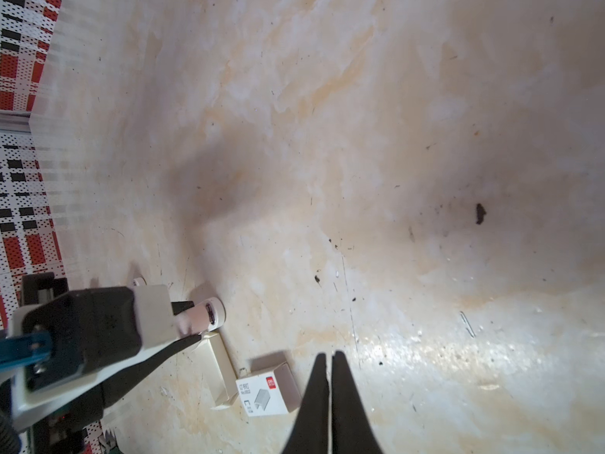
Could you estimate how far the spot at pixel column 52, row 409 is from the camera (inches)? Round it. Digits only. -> 6
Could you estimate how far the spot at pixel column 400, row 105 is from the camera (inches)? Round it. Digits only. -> 5
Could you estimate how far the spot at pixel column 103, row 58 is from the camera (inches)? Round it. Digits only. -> 14
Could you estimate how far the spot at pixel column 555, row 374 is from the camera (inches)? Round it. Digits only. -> 4
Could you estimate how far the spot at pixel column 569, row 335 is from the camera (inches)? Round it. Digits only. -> 4
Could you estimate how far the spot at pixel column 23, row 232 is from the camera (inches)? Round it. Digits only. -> 27
